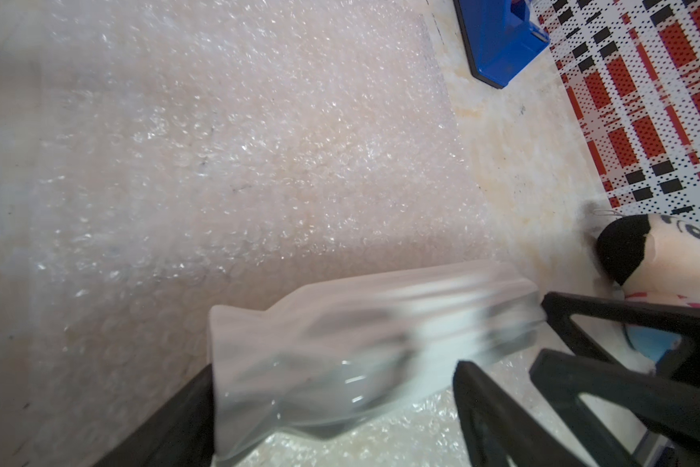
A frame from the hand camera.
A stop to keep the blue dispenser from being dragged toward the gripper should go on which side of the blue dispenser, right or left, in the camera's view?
Left.
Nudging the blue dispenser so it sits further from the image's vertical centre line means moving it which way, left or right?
Right.
